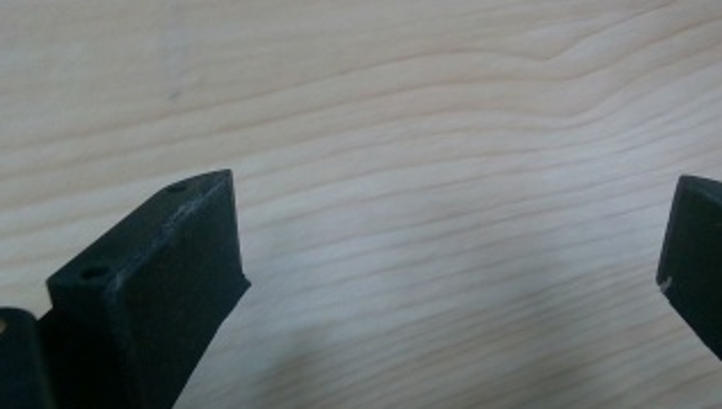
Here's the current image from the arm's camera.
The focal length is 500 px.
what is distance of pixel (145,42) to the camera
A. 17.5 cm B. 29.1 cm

A

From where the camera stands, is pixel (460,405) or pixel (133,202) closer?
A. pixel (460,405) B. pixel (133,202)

A

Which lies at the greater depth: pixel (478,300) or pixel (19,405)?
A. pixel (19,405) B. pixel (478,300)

B

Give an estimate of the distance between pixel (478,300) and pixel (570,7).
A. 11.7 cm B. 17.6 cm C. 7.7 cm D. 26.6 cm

A

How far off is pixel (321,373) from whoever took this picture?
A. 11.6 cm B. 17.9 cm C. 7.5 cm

A

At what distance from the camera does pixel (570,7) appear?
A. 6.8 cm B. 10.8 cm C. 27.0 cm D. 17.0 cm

D

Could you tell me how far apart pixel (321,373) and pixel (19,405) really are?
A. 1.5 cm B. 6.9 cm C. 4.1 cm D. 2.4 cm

B

